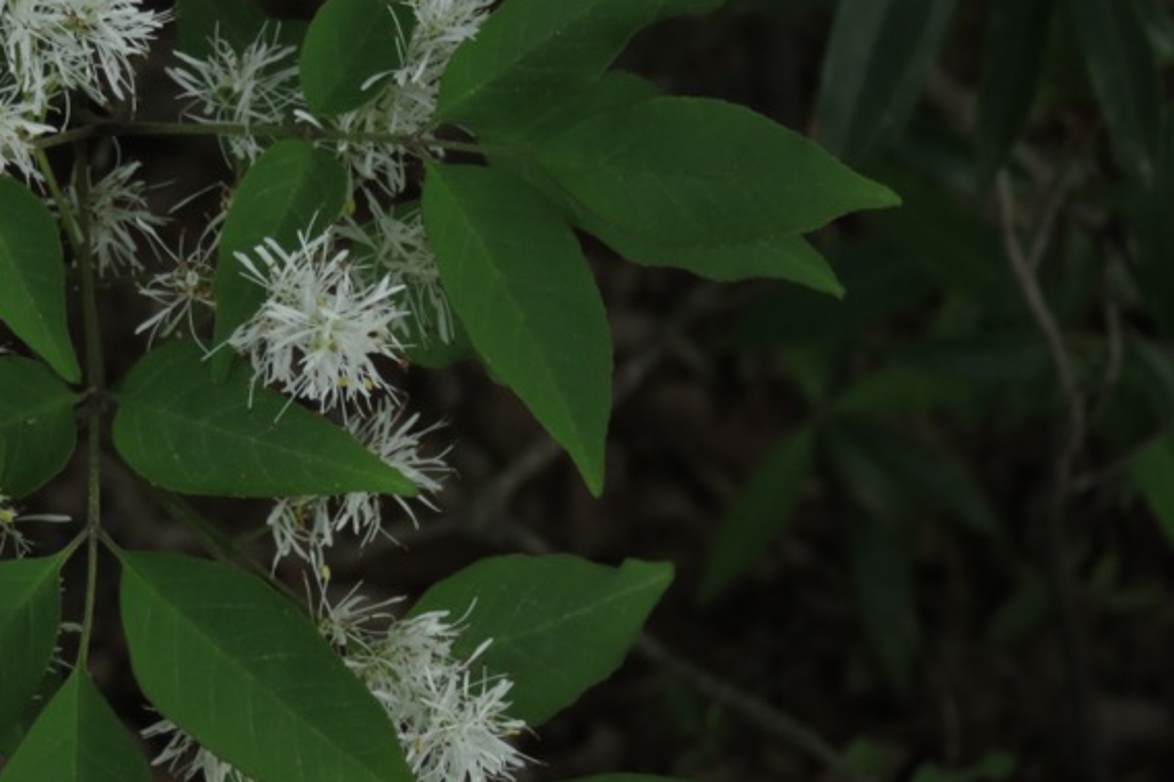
Q1. Is the green leaf at pixel <698, 176> nearer than 22 inches to the camera or not?
A1. Yep.

Q2. distance from the green leaflet at pixel <265, 690> to the point at <215, 355>, in inches?
A2. Approximately 2.2 inches.

Q3. Could you work out the distance between the green leaf at pixel <698, 176> and the point at <194, 617>, in inches?
A3. Approximately 4.3 inches.

Q4. Tell me the distance between the camera and the green leaflet at pixel <265, 690>. In inches, please.
A4. Approximately 17.4 inches.

